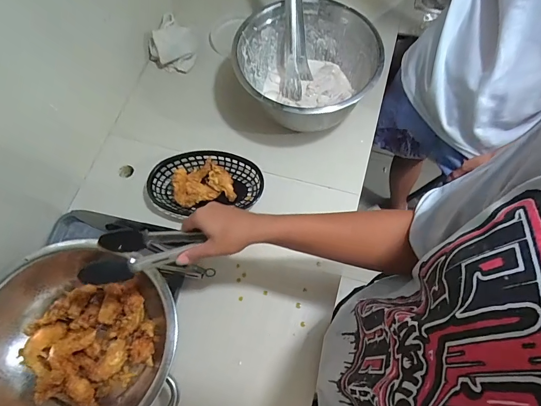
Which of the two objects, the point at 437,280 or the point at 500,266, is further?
the point at 437,280

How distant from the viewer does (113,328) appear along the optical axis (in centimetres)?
62.7

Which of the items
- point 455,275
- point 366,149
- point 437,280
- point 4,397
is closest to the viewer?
point 455,275

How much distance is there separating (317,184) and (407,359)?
504 millimetres

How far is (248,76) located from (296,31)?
0.143 m

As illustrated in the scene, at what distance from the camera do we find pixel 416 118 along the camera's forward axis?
0.838 m

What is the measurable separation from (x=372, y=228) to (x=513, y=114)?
0.461 m

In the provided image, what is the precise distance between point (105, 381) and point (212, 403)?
18.7 centimetres

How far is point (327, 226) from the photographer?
0.458 meters

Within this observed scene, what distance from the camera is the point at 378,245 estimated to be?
1.451ft

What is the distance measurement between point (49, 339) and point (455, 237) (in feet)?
2.208

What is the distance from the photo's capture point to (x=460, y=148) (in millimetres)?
773

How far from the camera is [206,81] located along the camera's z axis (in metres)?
0.869

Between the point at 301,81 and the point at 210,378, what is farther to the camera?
the point at 301,81

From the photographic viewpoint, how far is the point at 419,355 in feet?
0.829

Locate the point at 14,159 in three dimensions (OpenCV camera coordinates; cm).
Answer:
(-47.2, -7.6, 71.2)

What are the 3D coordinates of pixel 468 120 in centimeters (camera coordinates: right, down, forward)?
(42.0, -17.4, 71.0)

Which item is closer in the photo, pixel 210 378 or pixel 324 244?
pixel 324 244

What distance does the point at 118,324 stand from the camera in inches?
24.52

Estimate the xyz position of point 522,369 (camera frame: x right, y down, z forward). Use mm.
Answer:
(131, 86, 160)

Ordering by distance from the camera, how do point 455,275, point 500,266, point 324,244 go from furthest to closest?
point 324,244 → point 455,275 → point 500,266

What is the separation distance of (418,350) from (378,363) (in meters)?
0.082

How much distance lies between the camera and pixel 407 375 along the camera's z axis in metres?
0.267
